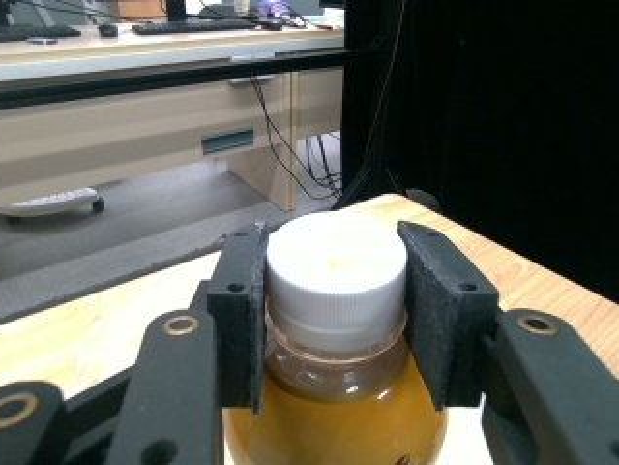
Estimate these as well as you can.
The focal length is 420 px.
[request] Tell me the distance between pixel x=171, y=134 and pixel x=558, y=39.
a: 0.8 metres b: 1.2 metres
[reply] b
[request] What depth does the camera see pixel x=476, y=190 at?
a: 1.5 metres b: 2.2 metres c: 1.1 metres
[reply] a
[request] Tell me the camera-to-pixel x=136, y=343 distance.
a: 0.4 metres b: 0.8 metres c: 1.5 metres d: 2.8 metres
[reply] a
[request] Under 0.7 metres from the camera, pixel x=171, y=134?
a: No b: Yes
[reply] a
